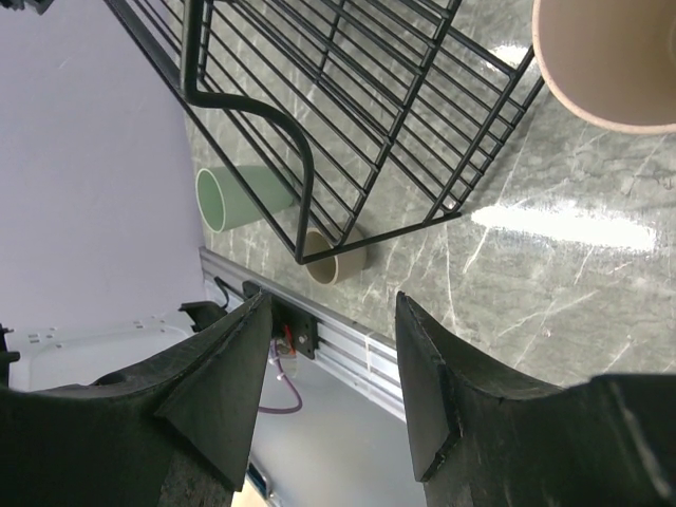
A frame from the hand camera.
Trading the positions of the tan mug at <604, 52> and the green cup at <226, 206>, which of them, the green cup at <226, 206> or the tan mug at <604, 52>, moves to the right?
the green cup
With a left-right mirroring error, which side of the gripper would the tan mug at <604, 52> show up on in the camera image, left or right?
left
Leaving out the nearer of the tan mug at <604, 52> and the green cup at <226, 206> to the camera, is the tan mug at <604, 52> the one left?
no
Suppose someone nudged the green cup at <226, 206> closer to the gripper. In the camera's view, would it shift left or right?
right
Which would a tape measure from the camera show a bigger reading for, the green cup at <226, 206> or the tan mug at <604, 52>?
the green cup
